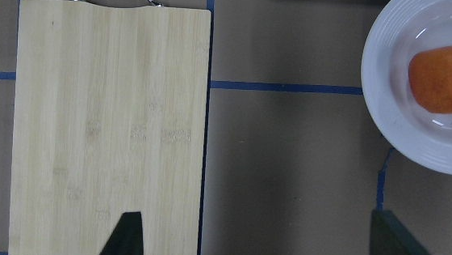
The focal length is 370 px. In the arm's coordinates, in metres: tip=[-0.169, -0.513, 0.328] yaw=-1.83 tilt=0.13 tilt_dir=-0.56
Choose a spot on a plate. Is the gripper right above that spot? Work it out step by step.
Plate: at (434, 14)
Spot straight below the gripper: (226, 133)
Gap right in the image: about 0.239 m
Gap up in the image: about 0.139 m
Image right, in the arm's axes = (cos(yaw), sin(yaw)) = (cos(-1.83), sin(-1.83)) = (-0.256, -0.967)
Image up, in the arm's axes = (-sin(yaw), cos(yaw)) = (0.967, -0.256)
Move = gap right * image right + gap up * image up = 0.239 * (-0.256, -0.967) + 0.139 * (0.967, -0.256) = (0.073, -0.267) m
Target = tip + move = (-0.169, -0.513) + (0.073, -0.267) = (-0.096, -0.780) m
Length of the move = sqrt(0.073^2 + (-0.267)^2) = 0.277 m
Lined up (within 0.02 m)? 0.277 >= 0.02, so no
